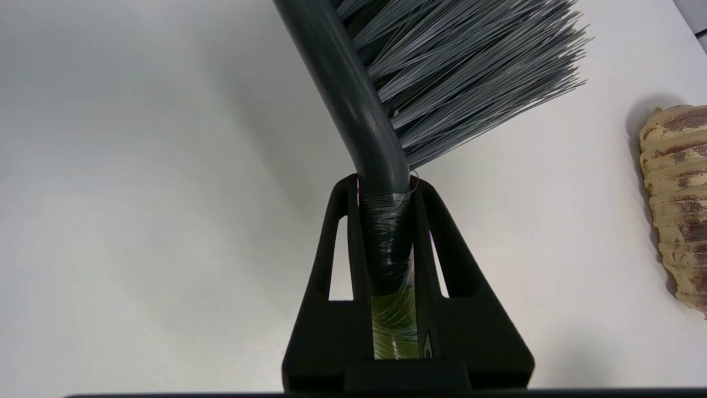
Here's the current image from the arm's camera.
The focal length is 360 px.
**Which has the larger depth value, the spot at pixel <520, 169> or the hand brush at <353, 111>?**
spot at pixel <520, 169>

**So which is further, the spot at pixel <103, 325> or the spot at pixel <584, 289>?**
spot at pixel <584, 289>

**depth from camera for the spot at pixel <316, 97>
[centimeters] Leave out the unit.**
22.2

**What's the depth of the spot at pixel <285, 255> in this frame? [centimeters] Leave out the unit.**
21.0

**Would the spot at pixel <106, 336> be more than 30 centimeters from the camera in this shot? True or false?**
false

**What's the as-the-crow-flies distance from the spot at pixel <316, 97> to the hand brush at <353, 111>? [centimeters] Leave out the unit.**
13.2

